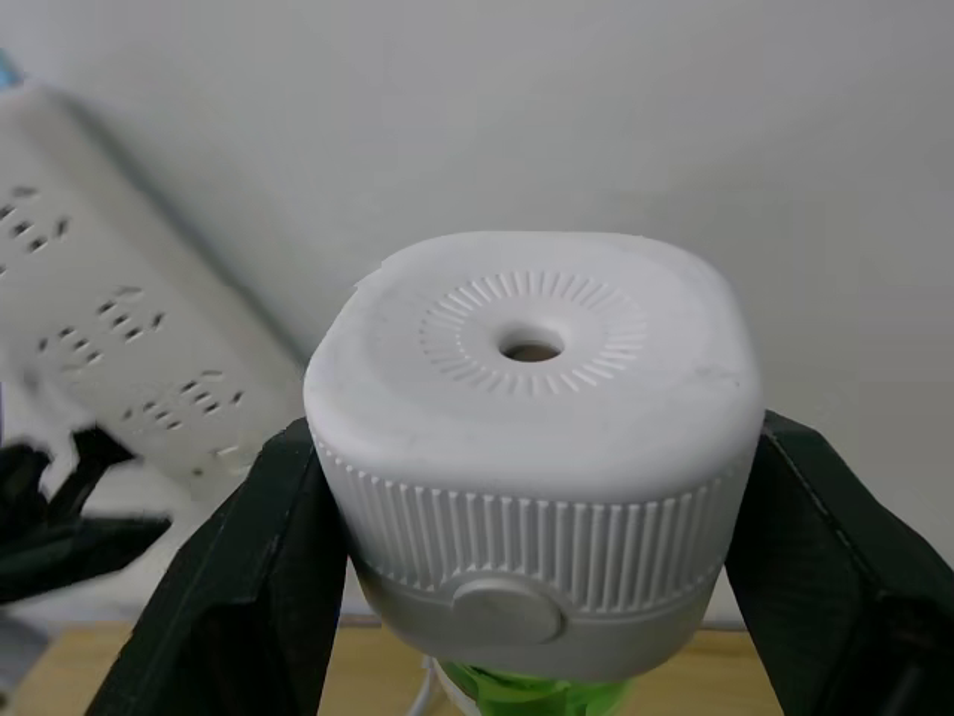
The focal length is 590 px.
To place the mosquito repellent heater at the translucent green liquid bottle, would a person move it down or up in the picture? -> down
Looking at the gripper camera image, is the mosquito repellent heater wider than 3 cm? Return a boolean. -> true
